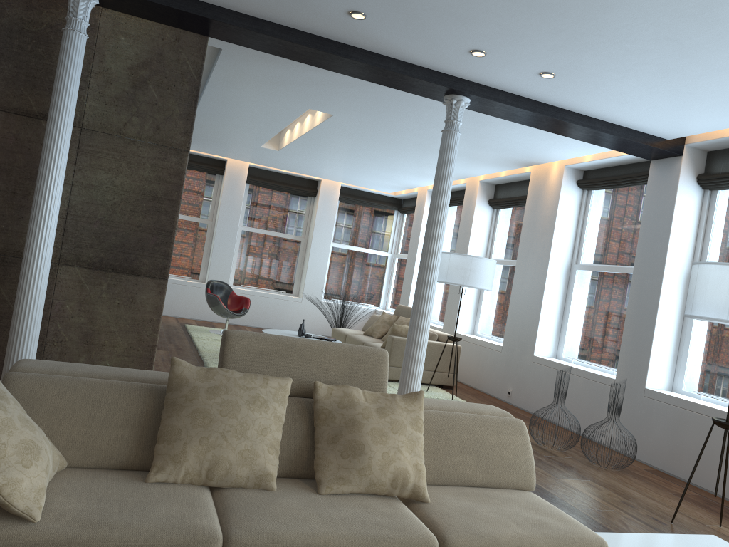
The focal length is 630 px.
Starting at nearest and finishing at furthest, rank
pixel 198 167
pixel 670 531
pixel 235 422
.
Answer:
pixel 235 422 → pixel 670 531 → pixel 198 167

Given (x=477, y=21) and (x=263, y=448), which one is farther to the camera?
(x=477, y=21)

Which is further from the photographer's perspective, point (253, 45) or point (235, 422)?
point (253, 45)

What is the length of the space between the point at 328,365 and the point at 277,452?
19.2 inches

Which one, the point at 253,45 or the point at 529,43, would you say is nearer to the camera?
the point at 529,43

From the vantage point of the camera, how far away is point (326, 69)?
516cm

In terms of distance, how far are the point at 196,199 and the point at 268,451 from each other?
994 cm

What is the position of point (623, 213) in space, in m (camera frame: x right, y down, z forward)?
(2.91, -0.68, 7.10)

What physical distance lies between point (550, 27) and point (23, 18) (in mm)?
3616

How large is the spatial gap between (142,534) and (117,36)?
12.8 ft

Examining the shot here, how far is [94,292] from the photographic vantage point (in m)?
4.70

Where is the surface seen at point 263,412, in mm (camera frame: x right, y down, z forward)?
(-407, 556, 2535)

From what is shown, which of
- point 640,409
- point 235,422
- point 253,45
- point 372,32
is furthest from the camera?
point 640,409

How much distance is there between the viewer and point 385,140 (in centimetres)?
788

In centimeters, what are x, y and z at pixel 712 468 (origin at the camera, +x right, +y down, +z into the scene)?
(284, 159, 515)

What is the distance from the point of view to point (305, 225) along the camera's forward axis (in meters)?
12.5

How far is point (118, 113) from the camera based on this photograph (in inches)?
185

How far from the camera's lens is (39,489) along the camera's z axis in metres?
1.96

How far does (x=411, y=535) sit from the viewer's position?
90.1 inches

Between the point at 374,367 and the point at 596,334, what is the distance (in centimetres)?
493

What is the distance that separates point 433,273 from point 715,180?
2838 mm

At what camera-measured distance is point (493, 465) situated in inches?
117

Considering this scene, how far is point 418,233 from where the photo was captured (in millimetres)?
11341
